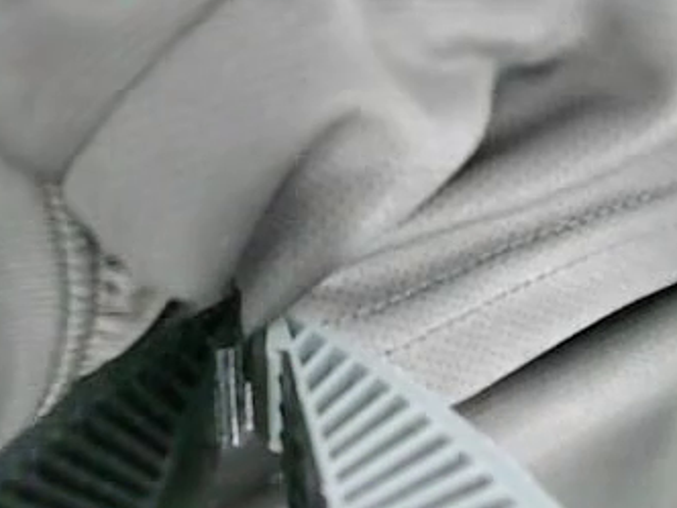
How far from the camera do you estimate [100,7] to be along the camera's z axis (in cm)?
13.2

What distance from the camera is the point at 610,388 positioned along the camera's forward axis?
0.17 meters

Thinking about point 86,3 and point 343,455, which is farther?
point 86,3

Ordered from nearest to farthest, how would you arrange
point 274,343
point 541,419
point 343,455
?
point 343,455 → point 274,343 → point 541,419

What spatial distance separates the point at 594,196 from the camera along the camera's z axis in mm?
156

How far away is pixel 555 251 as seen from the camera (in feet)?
0.53

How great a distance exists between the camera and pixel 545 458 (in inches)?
7.03

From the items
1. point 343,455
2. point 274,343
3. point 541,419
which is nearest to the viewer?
point 343,455

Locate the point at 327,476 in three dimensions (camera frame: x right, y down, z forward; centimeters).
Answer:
(-0.1, 2.2, 9.5)

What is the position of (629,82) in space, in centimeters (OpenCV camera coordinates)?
(4.6, -2.7, 14.7)

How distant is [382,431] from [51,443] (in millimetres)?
35

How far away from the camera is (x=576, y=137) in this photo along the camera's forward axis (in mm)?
148

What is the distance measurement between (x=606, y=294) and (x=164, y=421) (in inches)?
3.61

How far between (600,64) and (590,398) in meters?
0.06

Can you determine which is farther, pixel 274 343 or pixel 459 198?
pixel 459 198

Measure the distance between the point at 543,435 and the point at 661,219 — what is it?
0.150ft

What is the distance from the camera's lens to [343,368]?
11.3cm

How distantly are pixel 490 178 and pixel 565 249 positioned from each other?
2.3cm

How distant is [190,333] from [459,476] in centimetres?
4.5

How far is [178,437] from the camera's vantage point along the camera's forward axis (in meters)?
0.10

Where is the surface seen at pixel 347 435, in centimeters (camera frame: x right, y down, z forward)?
(0.1, 1.9, 10.1)

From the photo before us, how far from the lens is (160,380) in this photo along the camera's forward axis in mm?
111
